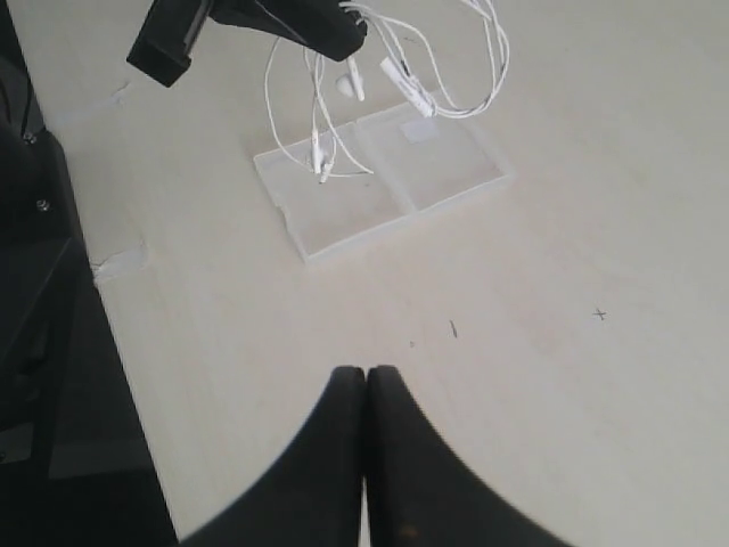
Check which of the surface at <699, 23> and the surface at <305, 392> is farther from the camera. The surface at <699, 23> is the farther one.
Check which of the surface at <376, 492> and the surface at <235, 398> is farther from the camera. The surface at <235, 398> is the farther one.
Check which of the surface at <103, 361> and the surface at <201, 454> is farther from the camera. The surface at <103, 361> is the farther one.
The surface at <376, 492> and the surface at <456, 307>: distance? approx 33.2 cm
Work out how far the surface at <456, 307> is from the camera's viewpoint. 41.4 cm from the camera.
